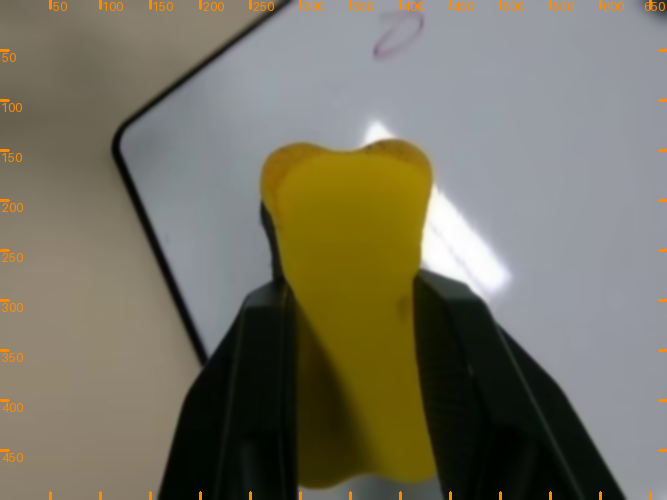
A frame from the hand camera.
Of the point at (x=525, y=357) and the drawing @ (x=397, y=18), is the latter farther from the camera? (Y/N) Y.
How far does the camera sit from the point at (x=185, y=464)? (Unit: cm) The depth is 5.9 cm.
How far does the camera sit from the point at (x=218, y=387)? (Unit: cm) Looks like 6.7 cm.
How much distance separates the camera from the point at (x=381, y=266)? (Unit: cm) The depth is 9.8 cm.
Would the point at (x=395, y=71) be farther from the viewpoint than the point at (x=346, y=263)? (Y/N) Y.
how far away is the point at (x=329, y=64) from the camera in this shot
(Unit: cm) It's roughly 19.8 cm from the lens.
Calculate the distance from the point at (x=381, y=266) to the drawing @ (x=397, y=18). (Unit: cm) About 13.8 cm apart.
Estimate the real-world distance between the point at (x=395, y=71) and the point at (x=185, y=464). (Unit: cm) It's about 16.6 cm.
